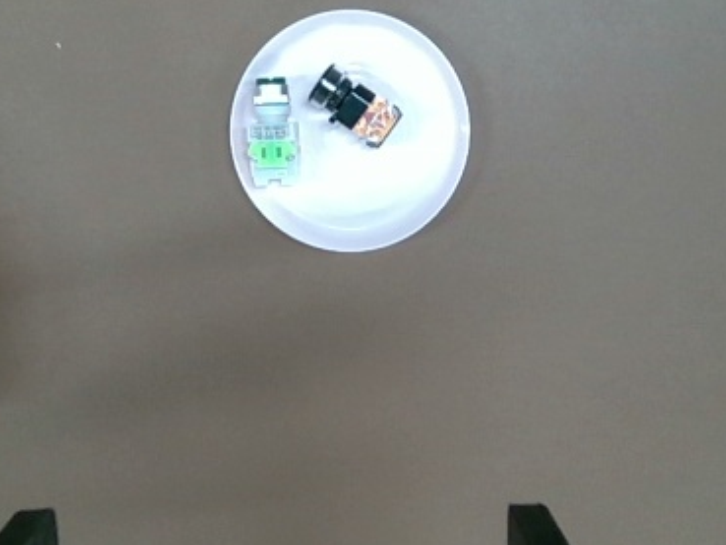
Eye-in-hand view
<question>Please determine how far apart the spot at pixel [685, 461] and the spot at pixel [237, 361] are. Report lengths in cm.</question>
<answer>About 38.1 cm.</answer>
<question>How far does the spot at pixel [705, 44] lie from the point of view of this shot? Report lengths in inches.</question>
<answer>Roughly 22.5 in.</answer>
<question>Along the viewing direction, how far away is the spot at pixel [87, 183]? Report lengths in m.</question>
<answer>That's 0.613 m.</answer>
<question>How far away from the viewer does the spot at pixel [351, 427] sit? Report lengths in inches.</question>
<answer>Approximately 25.5 in.</answer>
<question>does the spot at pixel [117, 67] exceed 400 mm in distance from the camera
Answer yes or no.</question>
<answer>Yes.</answer>
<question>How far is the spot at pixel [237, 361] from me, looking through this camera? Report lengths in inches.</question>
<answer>That's 25.2 in.</answer>
